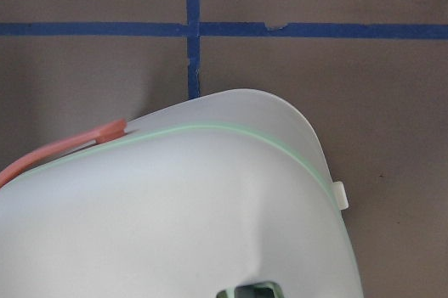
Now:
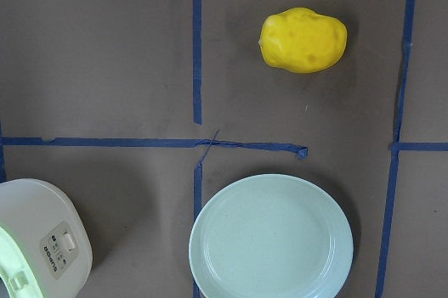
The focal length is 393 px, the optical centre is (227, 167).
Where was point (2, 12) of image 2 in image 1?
out of view
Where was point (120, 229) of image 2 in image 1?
[372, 179]
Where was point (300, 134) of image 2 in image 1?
out of view
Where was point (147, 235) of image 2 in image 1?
[416, 191]
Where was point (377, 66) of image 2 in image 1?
out of view
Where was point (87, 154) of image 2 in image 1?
[338, 52]
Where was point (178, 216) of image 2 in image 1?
out of view
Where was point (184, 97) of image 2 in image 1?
out of view
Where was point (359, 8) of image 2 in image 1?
out of view
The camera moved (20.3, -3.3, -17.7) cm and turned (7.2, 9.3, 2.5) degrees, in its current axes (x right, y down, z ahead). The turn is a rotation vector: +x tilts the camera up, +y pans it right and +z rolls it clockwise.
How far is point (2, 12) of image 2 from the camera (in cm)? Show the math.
In image 1: out of view, so can't triangulate
Depth: about 44.7 cm
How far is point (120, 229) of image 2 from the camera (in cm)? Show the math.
In image 1: (372, 179)
Lens distortion: small
Corrected for the turn = (372, 179) rotated by (-7.2, -9.3, -2.5) degrees = (306, 223)
Shift in x = 306 - 120 = 186 px
Pixels from centre = 306 - 227 = 79 px
Depth = (focal length * move right - pixels from centre * move ahead) / shift = (393 * 20.3 - 79 * (-17.7)) / 186 = (7977.9 - (-1398.3)) / 186 = 9376.2 / 186 = 50.4 cm
